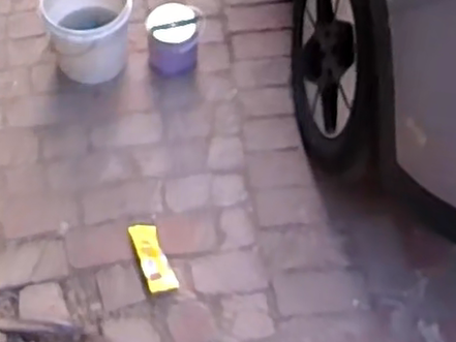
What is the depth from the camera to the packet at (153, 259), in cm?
181.2
